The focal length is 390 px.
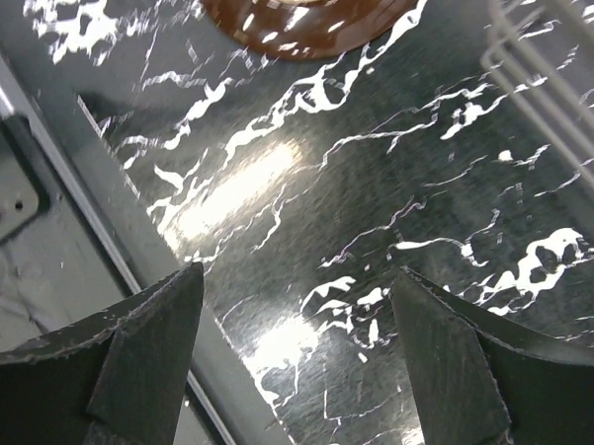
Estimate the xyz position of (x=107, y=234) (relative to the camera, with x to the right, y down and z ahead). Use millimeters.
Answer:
(-125, 8, 255)

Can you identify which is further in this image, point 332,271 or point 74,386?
point 332,271

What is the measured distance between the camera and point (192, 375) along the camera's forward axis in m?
0.24

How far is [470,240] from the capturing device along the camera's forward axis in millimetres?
219

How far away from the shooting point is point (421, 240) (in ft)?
0.73

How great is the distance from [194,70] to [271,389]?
0.20 metres

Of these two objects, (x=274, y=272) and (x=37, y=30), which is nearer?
(x=274, y=272)

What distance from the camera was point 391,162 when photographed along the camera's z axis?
0.745ft

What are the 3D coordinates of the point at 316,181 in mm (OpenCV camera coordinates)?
(12, -25, 233)

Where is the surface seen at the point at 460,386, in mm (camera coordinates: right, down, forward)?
(37, 37, 87)

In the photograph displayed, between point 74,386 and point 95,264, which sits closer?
point 74,386

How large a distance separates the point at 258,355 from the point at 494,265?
5.82 inches

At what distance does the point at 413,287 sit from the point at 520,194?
135 mm

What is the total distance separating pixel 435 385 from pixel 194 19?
249 millimetres

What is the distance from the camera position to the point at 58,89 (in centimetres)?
26.1

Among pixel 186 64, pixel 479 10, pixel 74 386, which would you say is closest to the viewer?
pixel 74 386

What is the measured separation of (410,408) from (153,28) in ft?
0.94

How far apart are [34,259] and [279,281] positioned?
0.544 feet

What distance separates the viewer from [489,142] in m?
0.22

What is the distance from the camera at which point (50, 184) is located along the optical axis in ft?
0.84

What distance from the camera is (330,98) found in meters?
0.23

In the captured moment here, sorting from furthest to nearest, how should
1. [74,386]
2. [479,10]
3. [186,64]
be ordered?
[186,64] → [479,10] → [74,386]

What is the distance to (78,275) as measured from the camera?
251mm
